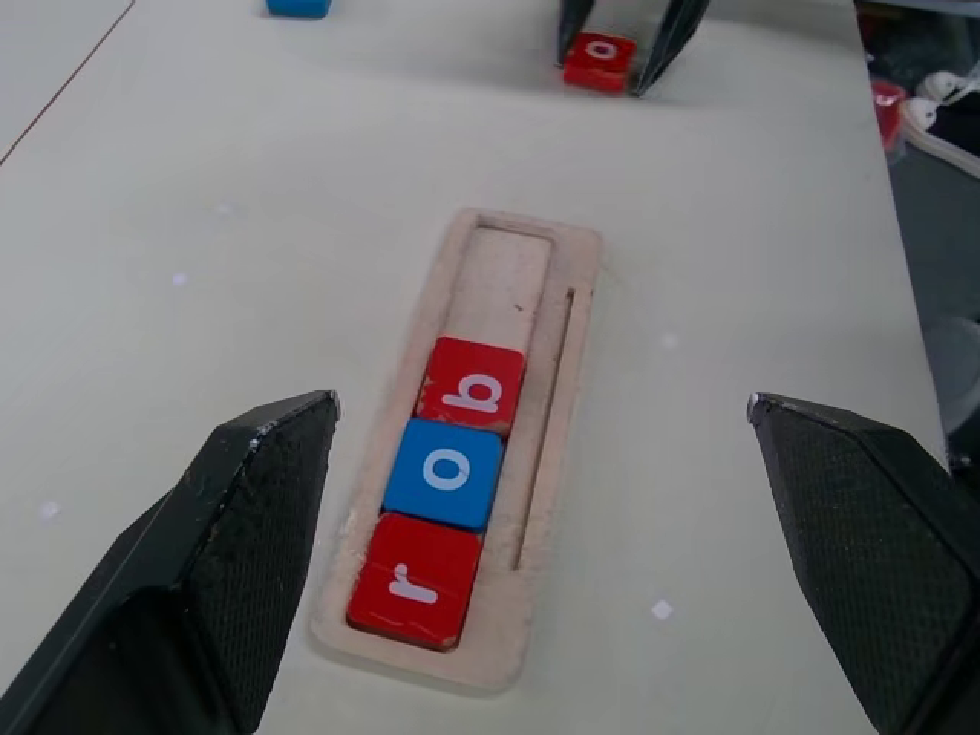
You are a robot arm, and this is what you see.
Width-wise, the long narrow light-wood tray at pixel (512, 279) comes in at 0.060 m.
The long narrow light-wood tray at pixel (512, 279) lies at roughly 0.227 m from the camera.
